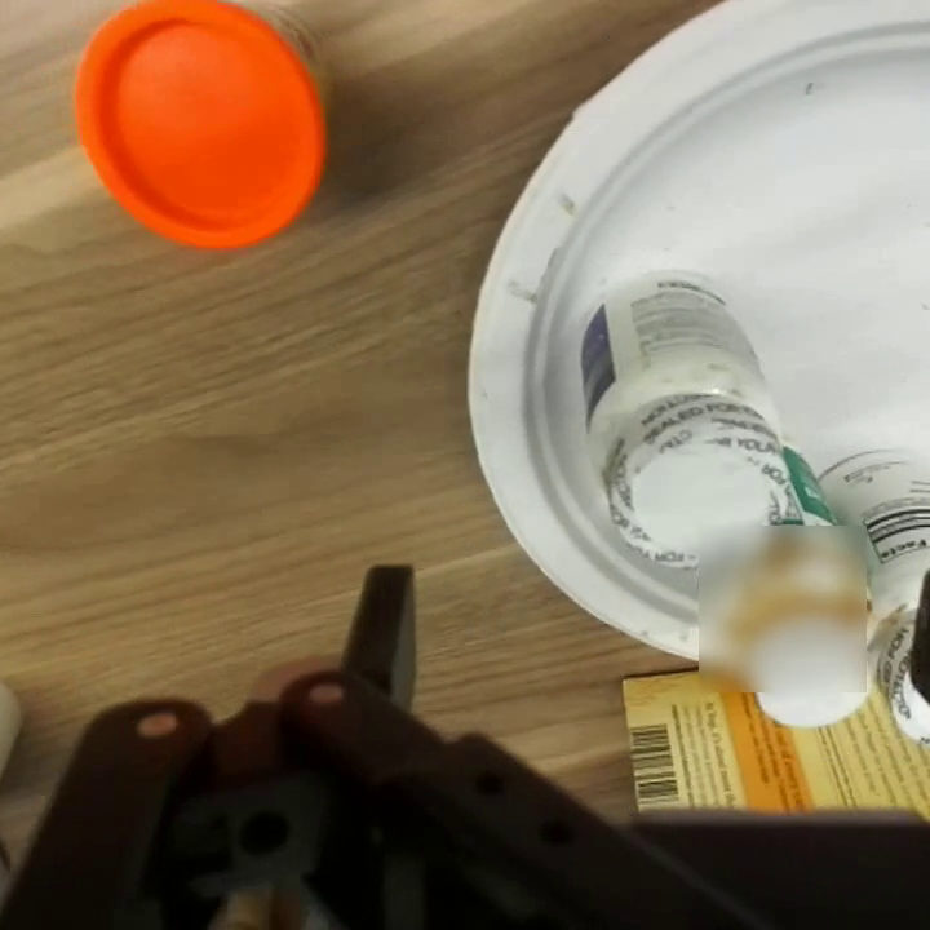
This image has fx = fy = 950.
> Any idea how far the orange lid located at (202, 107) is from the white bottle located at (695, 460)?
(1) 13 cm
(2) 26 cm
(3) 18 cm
1
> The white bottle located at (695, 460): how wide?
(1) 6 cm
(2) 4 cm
2
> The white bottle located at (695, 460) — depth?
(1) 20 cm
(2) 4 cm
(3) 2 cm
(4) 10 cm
1
